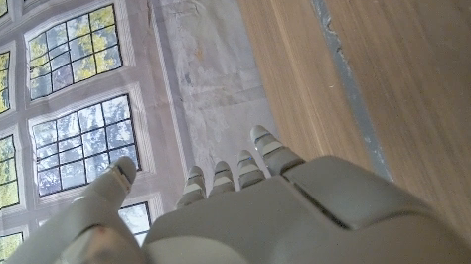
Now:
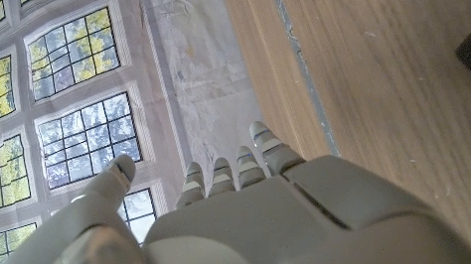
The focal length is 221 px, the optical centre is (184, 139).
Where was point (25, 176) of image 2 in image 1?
[15, 180]
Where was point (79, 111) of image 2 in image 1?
[76, 113]
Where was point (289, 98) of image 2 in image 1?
[317, 108]
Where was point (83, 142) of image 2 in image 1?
[79, 146]
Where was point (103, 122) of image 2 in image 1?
[101, 126]
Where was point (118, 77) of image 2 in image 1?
[120, 78]
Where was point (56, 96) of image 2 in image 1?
[53, 96]
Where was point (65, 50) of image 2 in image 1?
[65, 47]
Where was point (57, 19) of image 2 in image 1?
[59, 15]
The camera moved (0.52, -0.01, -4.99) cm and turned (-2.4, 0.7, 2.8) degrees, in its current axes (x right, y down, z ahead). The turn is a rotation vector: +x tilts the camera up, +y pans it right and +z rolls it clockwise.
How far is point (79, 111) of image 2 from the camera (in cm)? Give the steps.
In image 1: (76, 113)
Lens distortion: small
Without the rotation = (76, 113) rotated by (2.4, -0.7, -2.8) degrees = (71, 109)
Disparity in x = 71 − 79 = -8 px, too small to triangulate
Estimated depth ≈ 57.5 cm
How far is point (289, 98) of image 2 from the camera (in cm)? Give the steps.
In image 1: (317, 108)
Lens distortion: small
Without the rotation = (317, 108) rotated by (2.4, -0.7, -2.8) degrees = (312, 92)
Disparity in x = 312 − 289 = 23 px
Pixels from centre = 312 − 184 = 128 px
Depth = (focal length × move right − pixels from centre × move ahead) ÷ disparity = (221 × 0.52 − 128 × (-4.99)) ÷ 23 = (114.92 − (-638.72)) ÷ 23 = 753.64 ÷ 23 = 32.8 cm
